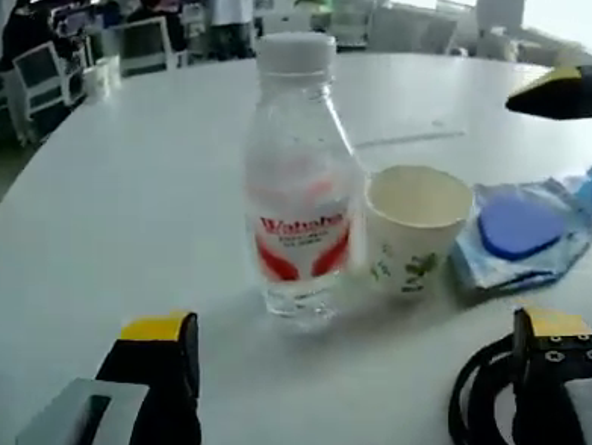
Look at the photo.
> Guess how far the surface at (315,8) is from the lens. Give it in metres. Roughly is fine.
2.74 m
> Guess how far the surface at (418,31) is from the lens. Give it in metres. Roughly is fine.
1.22 m
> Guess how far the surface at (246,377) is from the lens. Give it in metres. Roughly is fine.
0.18 m
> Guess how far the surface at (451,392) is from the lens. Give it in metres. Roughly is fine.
0.16 m
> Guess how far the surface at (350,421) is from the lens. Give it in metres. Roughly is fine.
0.16 m
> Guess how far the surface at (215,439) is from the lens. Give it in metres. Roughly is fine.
0.15 m
